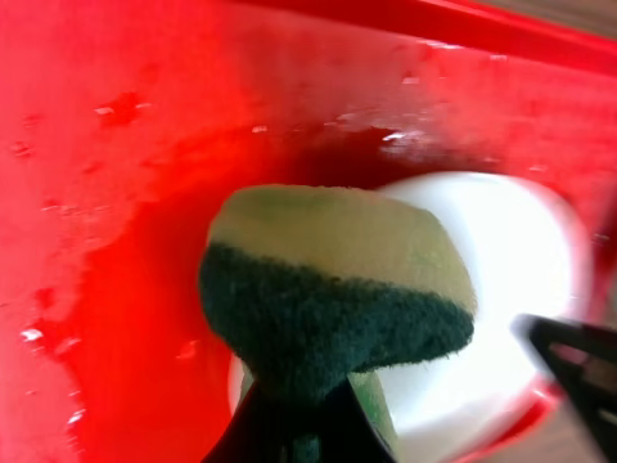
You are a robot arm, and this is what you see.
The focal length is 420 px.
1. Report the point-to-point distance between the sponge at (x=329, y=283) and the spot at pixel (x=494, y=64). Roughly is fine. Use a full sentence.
As the crow flies, the sponge at (x=329, y=283) to the spot at pixel (x=494, y=64) is 18 cm.
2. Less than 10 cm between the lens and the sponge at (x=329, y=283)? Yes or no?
yes
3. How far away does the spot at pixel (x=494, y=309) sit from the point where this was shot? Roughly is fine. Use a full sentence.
The distance between the camera and the spot at pixel (x=494, y=309) comes out to 27 cm.
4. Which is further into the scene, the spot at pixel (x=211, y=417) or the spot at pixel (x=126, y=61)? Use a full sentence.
When the spot at pixel (x=211, y=417) and the spot at pixel (x=126, y=61) are compared by camera distance, the farther is the spot at pixel (x=211, y=417).
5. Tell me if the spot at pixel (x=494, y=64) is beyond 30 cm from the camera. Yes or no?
no
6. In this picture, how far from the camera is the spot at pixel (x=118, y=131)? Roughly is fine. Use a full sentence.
From the lens, the spot at pixel (x=118, y=131) is about 14 cm away.
